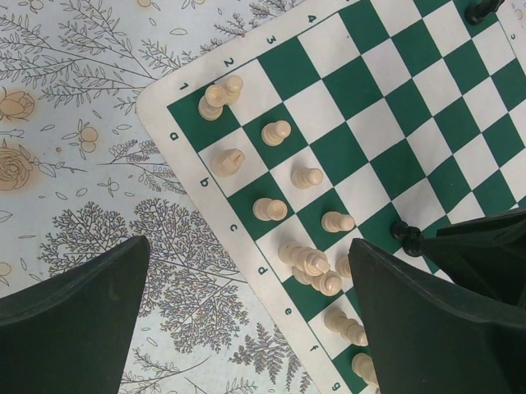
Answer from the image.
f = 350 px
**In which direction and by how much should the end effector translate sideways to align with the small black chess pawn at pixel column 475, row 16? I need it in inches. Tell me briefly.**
Close to 7.5 inches right.

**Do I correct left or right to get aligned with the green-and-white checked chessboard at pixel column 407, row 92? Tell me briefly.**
Pretty sure it's right.

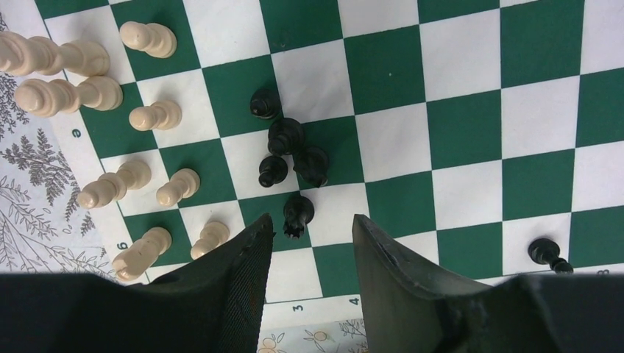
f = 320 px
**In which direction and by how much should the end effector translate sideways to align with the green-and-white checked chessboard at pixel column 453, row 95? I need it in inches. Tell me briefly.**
Close to 2.8 inches right.

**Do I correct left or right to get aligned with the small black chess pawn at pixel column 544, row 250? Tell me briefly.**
Pretty sure it's right.

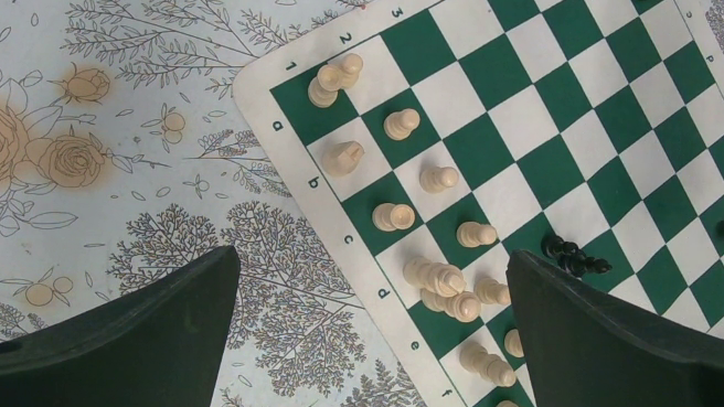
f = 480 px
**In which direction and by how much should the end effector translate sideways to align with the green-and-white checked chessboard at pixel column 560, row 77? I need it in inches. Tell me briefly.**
Close to 4.8 inches right.

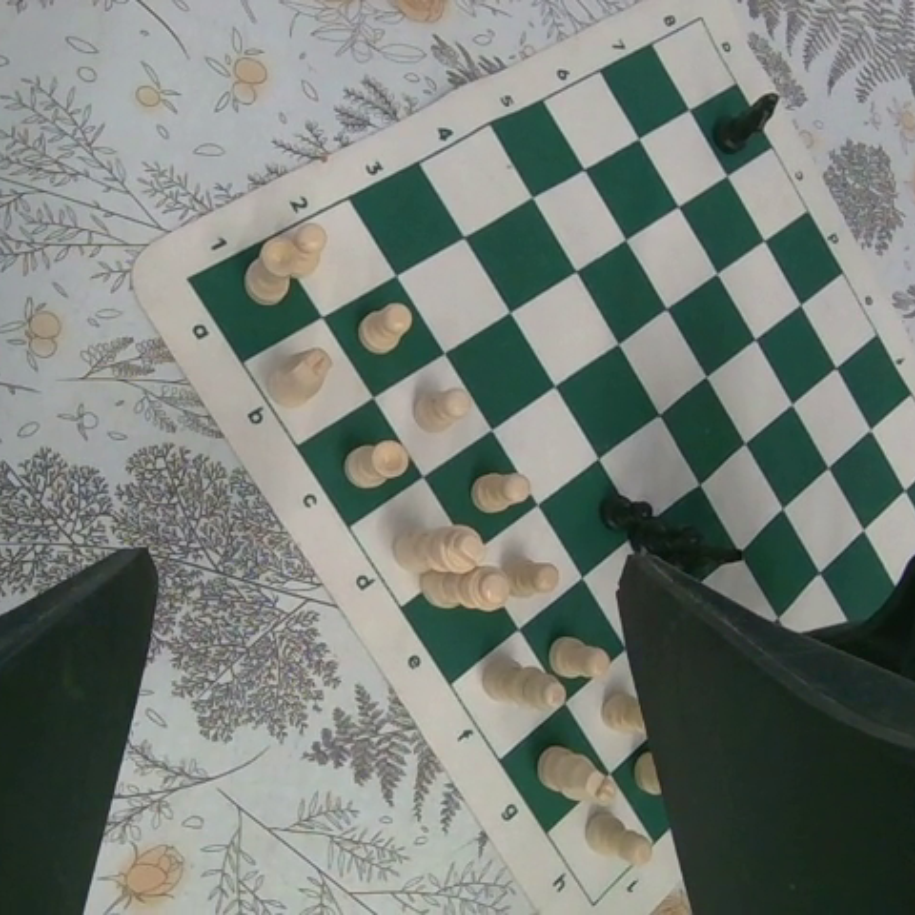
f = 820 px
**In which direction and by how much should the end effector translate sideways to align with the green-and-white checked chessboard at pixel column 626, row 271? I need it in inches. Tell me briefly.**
Close to 4.1 inches right.

